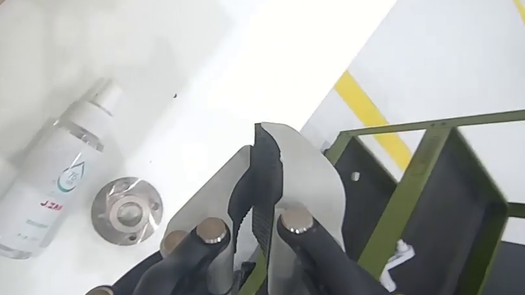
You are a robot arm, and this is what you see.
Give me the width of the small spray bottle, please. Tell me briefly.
roughly 4.0 cm
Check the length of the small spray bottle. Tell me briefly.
Roughly 14.1 cm at its longest.
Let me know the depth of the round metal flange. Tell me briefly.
About 25.3 cm.
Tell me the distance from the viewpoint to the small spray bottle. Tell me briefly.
Looks like 21.2 cm.
